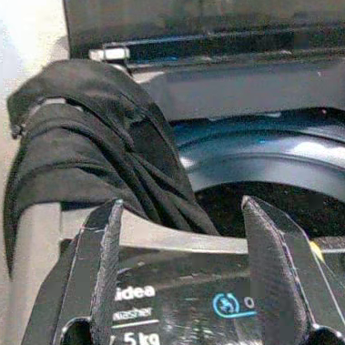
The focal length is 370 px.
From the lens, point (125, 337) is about 0.173 m away.
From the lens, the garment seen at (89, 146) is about 0.265 m away.
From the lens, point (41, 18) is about 0.520 m away.
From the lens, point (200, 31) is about 0.428 m away.
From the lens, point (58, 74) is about 0.324 m away.
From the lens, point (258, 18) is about 0.436 m away.
